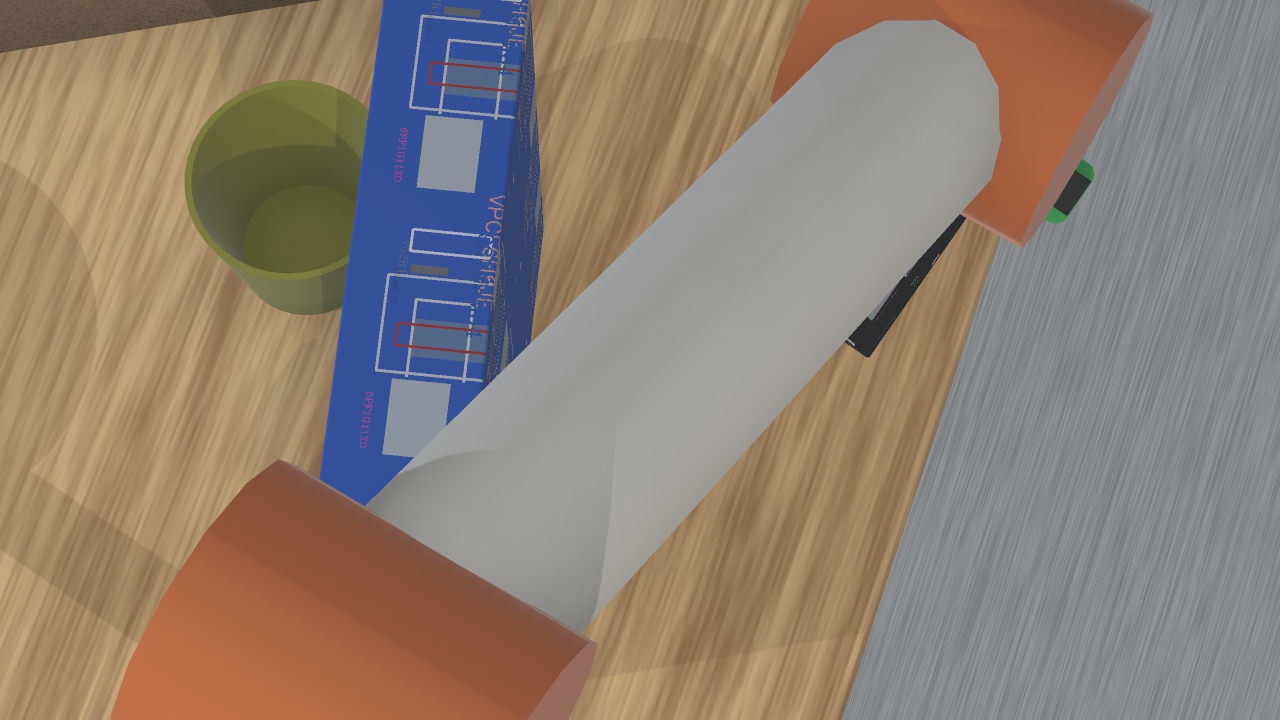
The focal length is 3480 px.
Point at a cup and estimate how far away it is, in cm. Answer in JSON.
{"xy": [281, 190], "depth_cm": 158.7}
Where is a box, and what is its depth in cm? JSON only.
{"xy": [436, 233], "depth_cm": 129.5}
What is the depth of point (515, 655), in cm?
83.2
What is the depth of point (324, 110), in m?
1.52
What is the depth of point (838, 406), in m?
1.56
